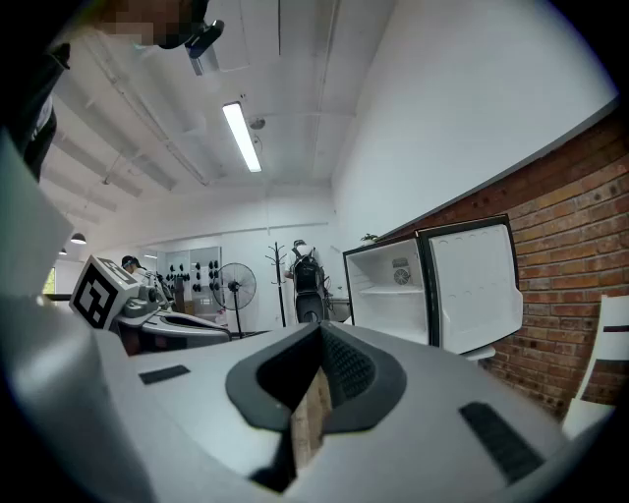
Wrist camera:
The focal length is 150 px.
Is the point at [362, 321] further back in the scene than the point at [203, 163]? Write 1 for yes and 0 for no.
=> 0
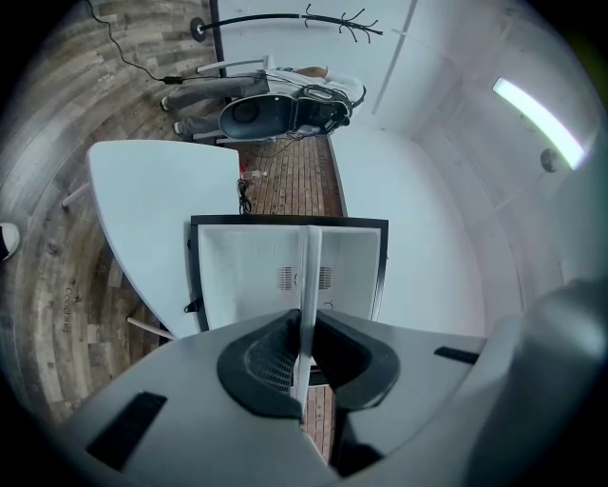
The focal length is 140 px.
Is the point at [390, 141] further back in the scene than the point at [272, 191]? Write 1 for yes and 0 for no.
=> 1
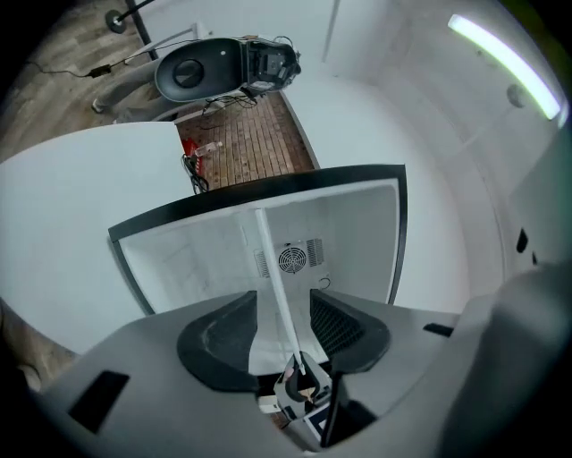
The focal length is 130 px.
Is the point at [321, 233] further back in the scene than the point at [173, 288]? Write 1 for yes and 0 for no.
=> 1
